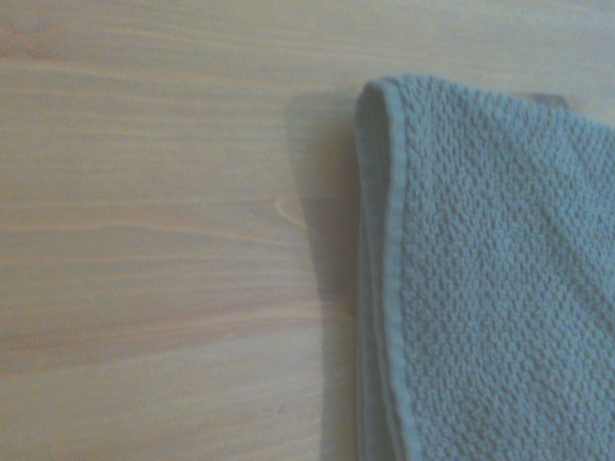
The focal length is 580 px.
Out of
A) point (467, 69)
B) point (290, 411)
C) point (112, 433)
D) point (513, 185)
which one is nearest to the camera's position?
point (112, 433)

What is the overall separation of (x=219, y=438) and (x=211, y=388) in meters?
0.015

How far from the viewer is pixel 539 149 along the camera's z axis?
0.795 ft

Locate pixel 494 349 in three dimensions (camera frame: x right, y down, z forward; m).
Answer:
(0.069, 0.041, 0.212)

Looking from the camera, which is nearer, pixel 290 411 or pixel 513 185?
pixel 290 411

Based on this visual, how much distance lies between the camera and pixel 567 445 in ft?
0.703

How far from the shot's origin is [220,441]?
182 millimetres

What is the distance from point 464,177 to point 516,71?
90mm

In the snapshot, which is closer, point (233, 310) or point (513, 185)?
point (233, 310)

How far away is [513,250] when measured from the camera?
0.228 meters

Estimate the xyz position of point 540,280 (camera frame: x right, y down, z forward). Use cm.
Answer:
(9.3, 1.7, 23.0)

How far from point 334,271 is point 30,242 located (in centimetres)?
10.2

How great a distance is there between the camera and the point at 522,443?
206 mm

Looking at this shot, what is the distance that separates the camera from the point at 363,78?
243mm

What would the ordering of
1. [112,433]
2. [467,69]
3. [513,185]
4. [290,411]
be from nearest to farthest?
1. [112,433]
2. [290,411]
3. [513,185]
4. [467,69]

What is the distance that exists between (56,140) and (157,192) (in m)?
0.034

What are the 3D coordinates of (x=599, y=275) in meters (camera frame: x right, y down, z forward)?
(0.121, 0.016, 0.241)

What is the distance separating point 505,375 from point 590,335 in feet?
0.159

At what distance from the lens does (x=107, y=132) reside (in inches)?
7.53

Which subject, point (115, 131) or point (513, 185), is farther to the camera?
point (513, 185)

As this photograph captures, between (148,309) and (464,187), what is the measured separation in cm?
12.4

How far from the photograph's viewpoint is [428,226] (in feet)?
0.694

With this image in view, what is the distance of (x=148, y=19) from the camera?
0.207 m
